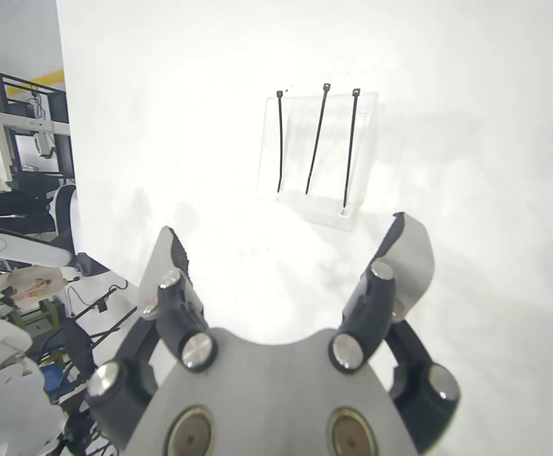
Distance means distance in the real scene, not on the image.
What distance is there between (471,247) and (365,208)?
8.8 centimetres

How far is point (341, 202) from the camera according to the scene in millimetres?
200

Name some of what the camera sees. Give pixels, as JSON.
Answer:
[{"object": "clear stand", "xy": [332, 210]}]

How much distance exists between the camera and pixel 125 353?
2.74 inches

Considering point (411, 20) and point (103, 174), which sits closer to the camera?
point (411, 20)

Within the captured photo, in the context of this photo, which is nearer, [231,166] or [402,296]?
[402,296]

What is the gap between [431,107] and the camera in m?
0.156

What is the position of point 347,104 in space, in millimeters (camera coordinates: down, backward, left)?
(-104, -183, -53)

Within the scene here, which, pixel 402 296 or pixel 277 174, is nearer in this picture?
pixel 402 296

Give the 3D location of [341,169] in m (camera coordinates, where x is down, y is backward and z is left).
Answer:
(-0.044, -0.194, -0.051)

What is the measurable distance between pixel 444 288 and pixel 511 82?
0.164 meters

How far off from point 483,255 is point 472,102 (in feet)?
0.394

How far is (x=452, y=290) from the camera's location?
0.168 m

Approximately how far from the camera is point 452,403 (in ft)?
0.203

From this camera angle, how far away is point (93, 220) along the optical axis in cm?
45.4

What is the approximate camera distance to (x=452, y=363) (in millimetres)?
176

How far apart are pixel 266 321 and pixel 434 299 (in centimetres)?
20.6

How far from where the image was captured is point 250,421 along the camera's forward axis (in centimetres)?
4.5
